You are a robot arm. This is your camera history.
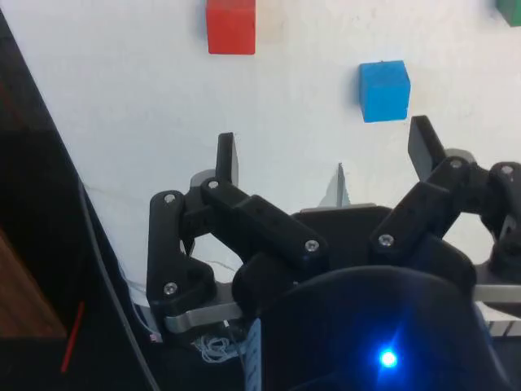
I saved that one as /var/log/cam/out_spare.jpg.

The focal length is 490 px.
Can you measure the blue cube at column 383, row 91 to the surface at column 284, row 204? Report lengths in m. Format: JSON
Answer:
{"value_m": 0.261}
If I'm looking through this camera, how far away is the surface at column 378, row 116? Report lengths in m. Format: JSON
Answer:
{"value_m": 0.573}
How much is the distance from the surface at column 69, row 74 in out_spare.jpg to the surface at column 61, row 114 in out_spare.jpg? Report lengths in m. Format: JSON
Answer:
{"value_m": 0.064}
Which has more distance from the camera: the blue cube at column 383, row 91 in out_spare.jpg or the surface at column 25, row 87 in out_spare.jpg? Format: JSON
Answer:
{"value": "surface at column 25, row 87 in out_spare.jpg"}
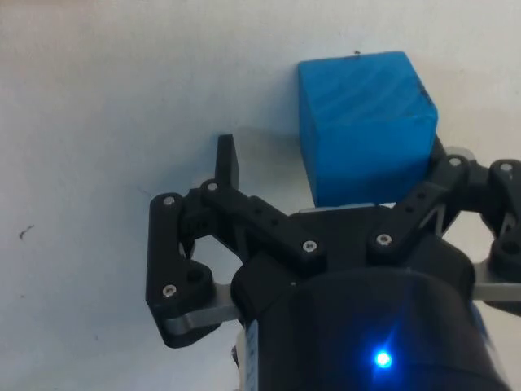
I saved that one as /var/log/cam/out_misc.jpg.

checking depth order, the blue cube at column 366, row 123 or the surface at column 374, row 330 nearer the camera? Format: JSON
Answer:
{"value": "surface at column 374, row 330"}
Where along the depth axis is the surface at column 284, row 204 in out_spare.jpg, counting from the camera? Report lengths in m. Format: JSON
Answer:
{"value_m": 0.757}
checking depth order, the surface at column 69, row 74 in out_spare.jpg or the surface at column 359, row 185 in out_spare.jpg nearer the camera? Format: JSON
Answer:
{"value": "surface at column 69, row 74 in out_spare.jpg"}
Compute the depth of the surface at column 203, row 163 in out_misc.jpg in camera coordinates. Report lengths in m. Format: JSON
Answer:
{"value_m": 0.268}
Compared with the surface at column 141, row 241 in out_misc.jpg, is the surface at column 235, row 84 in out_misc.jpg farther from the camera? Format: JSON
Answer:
{"value": false}
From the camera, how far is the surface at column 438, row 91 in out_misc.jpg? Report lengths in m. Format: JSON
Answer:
{"value_m": 0.247}
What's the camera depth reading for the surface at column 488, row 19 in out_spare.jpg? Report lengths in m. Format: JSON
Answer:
{"value_m": 0.541}
